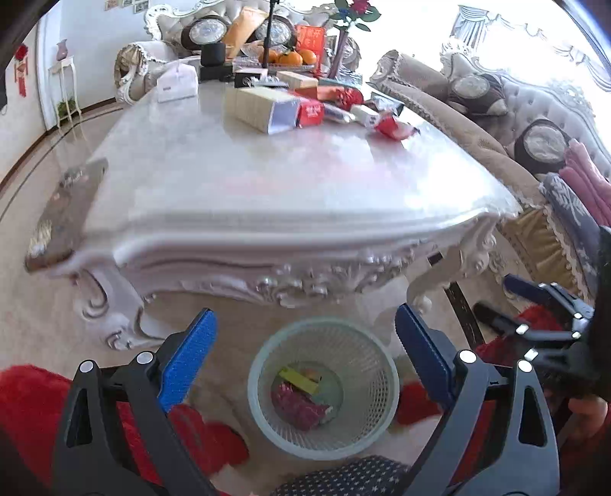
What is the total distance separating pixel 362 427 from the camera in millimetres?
302

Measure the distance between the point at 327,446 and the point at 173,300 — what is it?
53.1 cm

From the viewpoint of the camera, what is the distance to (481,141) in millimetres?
727

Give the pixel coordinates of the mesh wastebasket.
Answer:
[323,387]

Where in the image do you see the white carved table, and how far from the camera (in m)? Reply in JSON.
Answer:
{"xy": [267, 183], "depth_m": 0.200}

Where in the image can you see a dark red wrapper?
(296,406)

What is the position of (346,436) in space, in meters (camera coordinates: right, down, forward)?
(0.070, 0.321, 0.301)

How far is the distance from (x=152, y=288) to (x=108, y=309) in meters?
0.069

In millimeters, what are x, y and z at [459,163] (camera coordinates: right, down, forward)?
(285, -156, 344)

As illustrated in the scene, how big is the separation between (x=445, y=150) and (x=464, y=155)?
7.3 centimetres

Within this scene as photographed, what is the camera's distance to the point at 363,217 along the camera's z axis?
0.642 feet

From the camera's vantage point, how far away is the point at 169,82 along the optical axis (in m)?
0.329

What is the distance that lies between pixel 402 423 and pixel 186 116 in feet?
2.693

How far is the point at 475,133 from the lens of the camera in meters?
0.759

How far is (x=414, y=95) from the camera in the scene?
97.4 cm

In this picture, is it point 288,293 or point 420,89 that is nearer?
point 288,293

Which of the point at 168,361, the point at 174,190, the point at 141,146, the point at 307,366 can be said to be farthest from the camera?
the point at 307,366

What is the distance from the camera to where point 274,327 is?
0.582 metres

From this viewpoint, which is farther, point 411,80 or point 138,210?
point 411,80

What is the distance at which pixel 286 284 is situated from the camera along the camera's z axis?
11.44 inches
